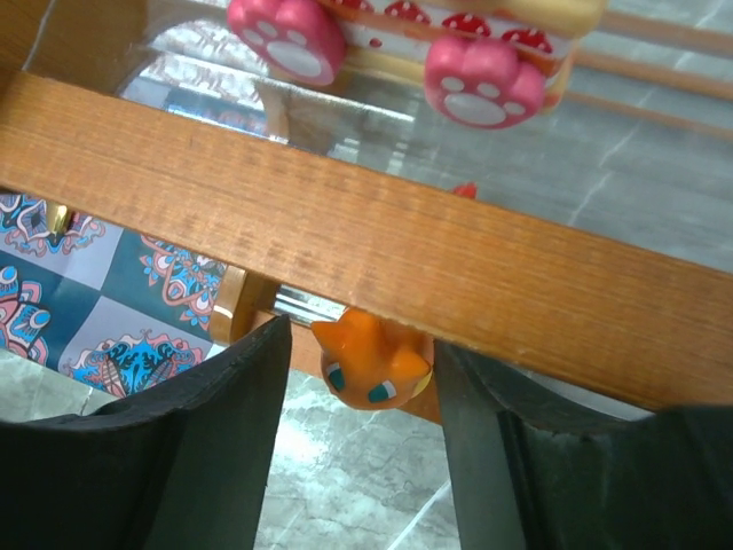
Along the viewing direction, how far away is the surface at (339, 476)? around 21.7 cm
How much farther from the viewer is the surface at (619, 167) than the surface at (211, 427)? around 12.5 cm
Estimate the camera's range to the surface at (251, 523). around 10.9 cm
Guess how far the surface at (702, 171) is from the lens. around 20.4 cm
